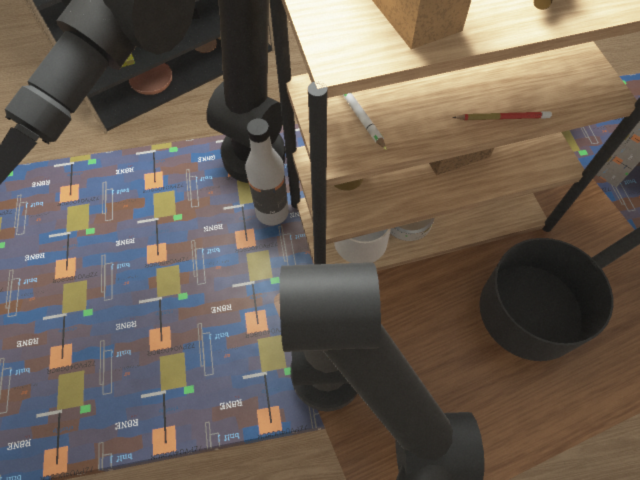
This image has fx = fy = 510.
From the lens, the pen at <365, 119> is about 62 cm away.
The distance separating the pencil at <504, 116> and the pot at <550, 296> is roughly 36 cm.
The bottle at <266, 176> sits 79 cm from the camera.
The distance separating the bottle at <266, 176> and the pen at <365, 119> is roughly 22 cm.
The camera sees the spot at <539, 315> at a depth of 83 cm.
